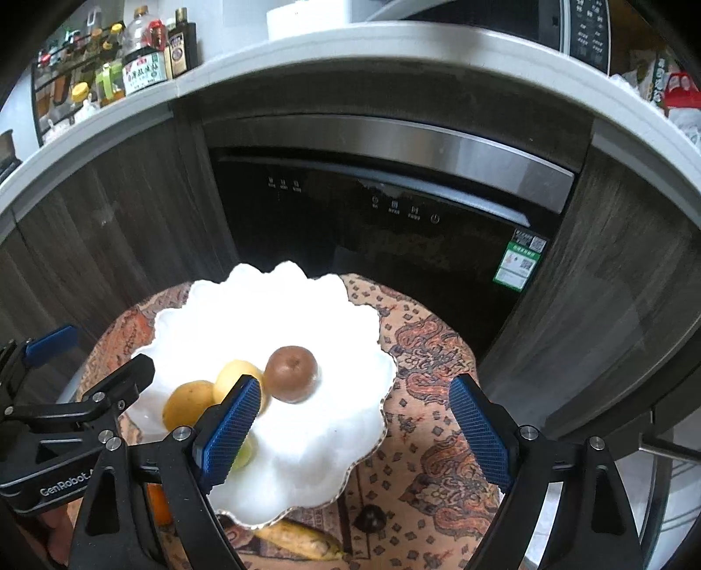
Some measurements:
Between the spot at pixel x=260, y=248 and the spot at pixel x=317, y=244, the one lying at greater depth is the spot at pixel x=260, y=248.
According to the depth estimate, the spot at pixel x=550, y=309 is 305mm from the camera.
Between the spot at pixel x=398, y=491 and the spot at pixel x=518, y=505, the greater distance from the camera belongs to the spot at pixel x=398, y=491.
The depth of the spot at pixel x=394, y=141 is 268mm.
